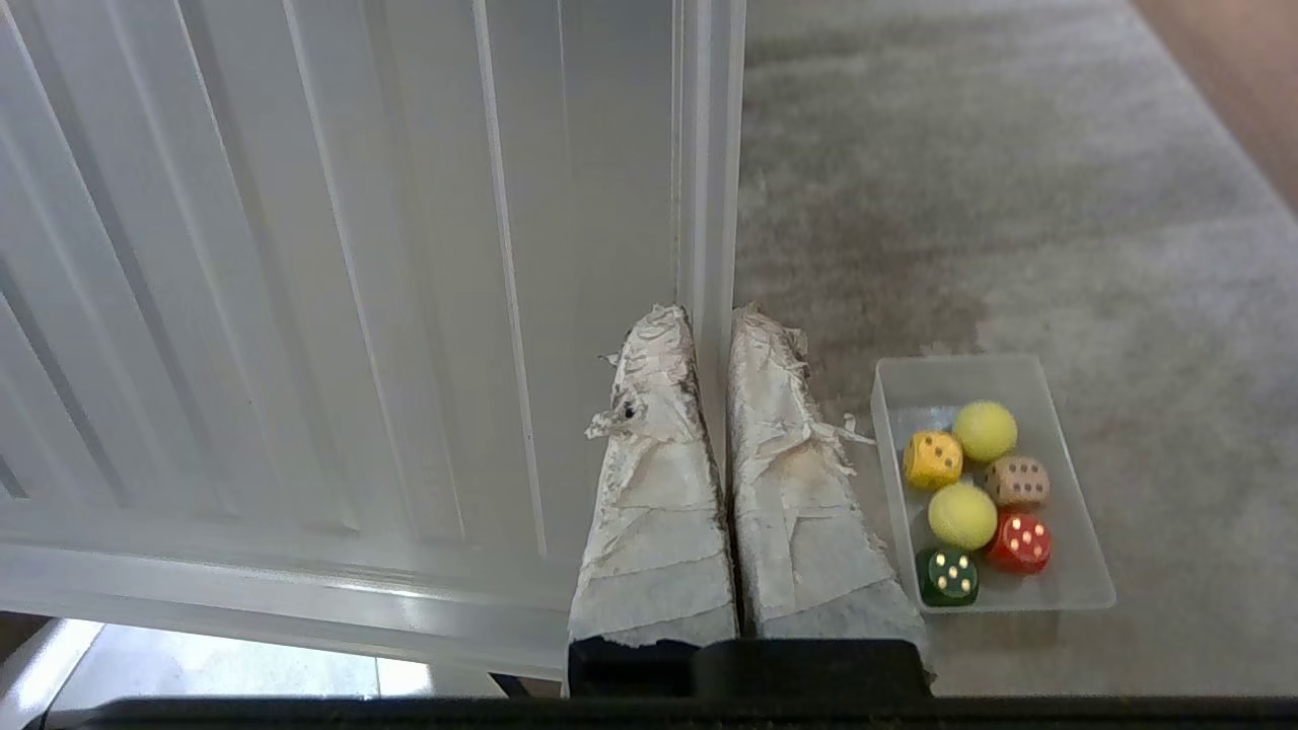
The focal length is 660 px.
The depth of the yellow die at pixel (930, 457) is 69 centimetres.
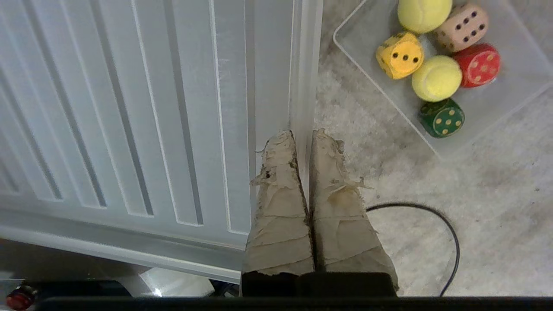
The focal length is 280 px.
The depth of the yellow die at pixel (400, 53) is 38 centimetres.
